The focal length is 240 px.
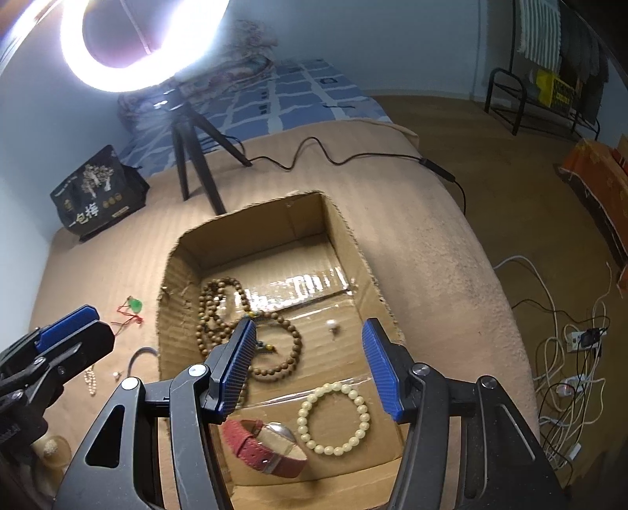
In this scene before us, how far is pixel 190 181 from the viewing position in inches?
15.77

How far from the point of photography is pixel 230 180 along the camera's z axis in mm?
375

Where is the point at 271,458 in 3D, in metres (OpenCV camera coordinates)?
(-0.023, 0.121, 0.110)

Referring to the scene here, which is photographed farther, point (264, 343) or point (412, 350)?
point (264, 343)

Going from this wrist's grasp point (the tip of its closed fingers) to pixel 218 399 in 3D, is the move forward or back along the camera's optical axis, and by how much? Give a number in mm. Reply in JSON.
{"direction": "back", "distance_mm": 64}

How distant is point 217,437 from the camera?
16.3 cm

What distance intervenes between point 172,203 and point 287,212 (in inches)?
10.52

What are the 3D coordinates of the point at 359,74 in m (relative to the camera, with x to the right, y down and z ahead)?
(0.314, -1.160, 1.147)

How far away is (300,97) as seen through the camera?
0.60 m

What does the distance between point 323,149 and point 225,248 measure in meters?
0.24

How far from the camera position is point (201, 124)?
0.27 metres

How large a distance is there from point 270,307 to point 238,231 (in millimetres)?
84

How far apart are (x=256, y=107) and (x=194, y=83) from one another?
435 mm

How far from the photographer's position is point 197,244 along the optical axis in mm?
237

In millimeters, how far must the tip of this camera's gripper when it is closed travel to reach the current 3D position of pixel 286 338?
91

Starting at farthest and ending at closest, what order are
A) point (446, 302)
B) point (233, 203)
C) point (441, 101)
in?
point (441, 101) → point (233, 203) → point (446, 302)

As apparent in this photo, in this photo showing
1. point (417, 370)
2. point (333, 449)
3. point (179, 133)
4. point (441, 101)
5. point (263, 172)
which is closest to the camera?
point (417, 370)

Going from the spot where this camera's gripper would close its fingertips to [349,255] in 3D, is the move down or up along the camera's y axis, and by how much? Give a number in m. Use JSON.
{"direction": "up", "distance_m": 0.041}

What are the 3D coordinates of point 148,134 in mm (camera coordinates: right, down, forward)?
(-673, -529, 741)

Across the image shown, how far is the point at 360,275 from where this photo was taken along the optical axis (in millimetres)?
189

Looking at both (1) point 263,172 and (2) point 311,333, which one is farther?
(1) point 263,172

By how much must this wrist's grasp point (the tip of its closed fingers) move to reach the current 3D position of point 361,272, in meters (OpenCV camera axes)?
(0.040, -0.027, 0.056)

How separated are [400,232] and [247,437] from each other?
0.25 m

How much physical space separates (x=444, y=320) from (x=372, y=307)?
0.280 feet

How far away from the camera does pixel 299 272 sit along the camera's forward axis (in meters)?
0.24

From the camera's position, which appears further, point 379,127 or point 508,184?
point 508,184

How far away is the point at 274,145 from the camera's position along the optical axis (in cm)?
41.0
